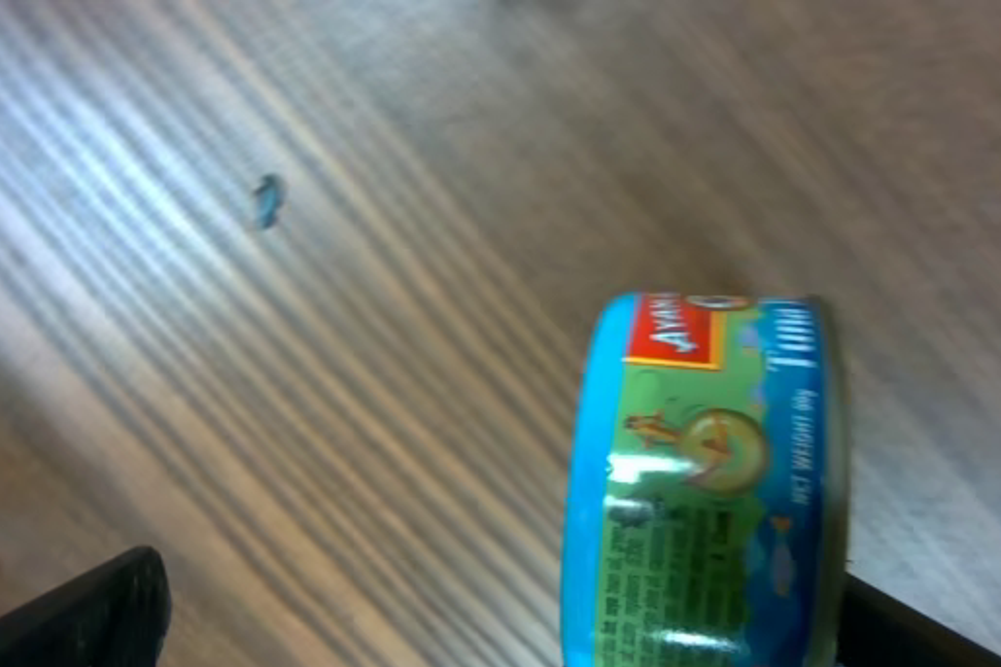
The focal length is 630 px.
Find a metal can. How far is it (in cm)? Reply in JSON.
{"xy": [708, 479], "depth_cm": 7.4}
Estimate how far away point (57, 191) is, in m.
0.163
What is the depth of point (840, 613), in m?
0.075
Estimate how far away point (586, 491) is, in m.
0.081
